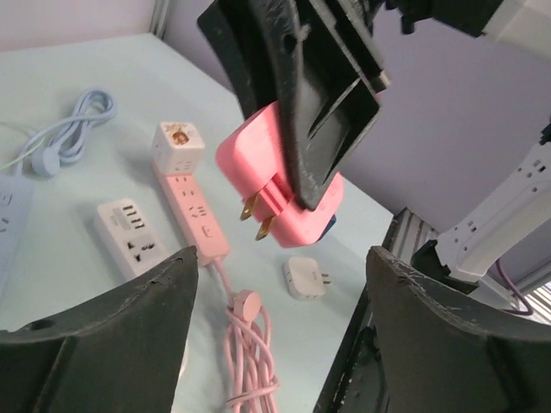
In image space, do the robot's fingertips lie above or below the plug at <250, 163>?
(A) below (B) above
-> A
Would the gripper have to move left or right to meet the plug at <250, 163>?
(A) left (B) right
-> A
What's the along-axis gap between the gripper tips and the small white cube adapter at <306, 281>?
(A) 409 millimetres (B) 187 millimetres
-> B
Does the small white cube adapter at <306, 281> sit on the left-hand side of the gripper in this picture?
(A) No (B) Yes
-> A
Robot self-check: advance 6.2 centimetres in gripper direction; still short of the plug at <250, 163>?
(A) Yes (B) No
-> B
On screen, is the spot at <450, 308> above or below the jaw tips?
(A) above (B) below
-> B
